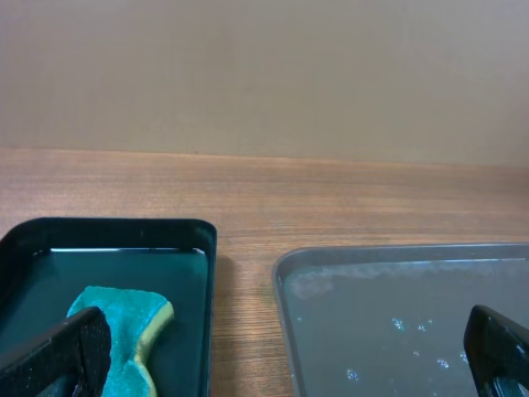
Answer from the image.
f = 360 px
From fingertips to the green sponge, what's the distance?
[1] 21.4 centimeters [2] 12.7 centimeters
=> 1
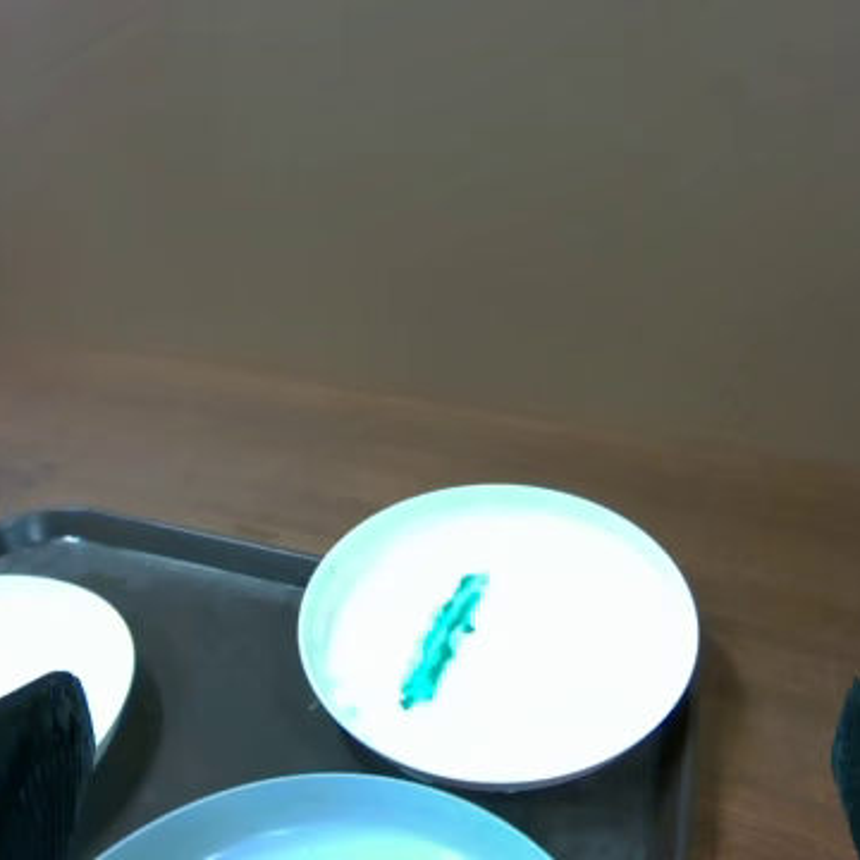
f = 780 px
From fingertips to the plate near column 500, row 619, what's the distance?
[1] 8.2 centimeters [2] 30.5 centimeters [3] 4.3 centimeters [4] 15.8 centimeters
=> 2
